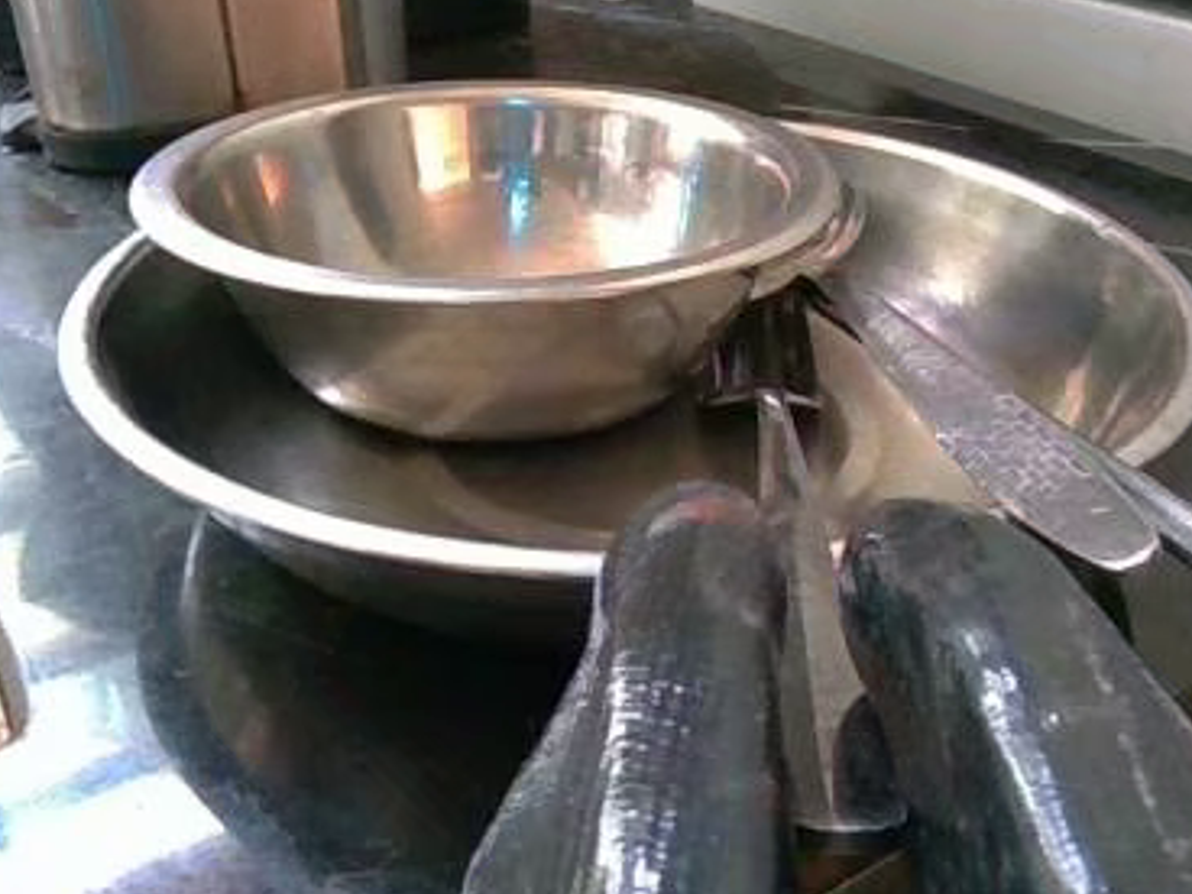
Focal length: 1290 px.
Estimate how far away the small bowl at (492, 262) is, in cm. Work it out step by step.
Actual size ≈ 9.3 cm
Endpoints: (186, 262), (798, 262)
Size in pixels = 798 - 186 = 612 px
Depth = focal length × actual size / size in pixels = 1290 × 9.3 / 612 = 19.6 cm
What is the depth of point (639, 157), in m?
0.252
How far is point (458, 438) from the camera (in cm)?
21.2
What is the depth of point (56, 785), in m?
0.152
